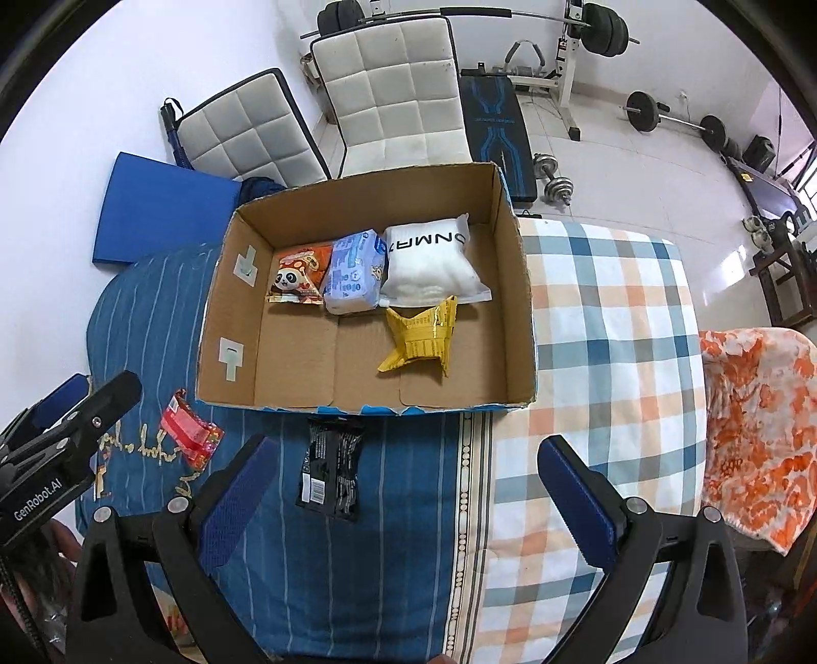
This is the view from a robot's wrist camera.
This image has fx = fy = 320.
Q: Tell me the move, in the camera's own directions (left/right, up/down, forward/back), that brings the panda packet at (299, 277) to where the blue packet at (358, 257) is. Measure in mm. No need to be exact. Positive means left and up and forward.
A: (-75, 18, -15)
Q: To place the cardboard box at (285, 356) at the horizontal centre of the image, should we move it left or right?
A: right
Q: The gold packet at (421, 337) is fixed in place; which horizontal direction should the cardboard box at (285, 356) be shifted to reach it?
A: right
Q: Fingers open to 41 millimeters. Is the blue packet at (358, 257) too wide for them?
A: Yep
